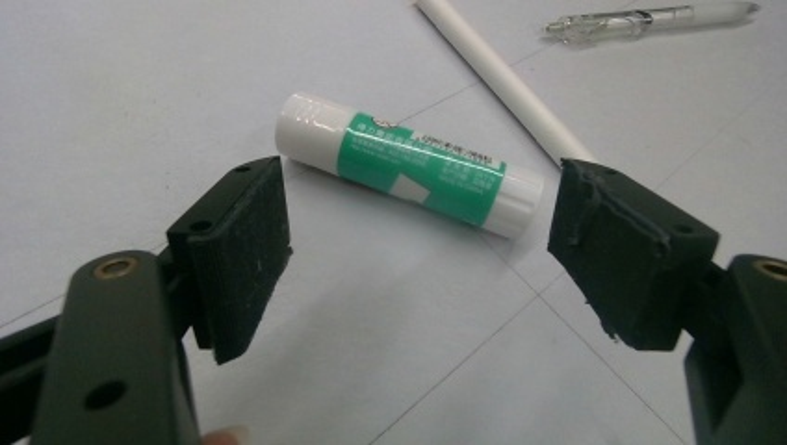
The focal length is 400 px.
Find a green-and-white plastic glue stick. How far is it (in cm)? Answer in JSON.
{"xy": [409, 164], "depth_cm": 13.9}
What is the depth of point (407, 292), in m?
0.138
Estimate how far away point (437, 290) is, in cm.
13.9
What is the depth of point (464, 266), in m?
0.145
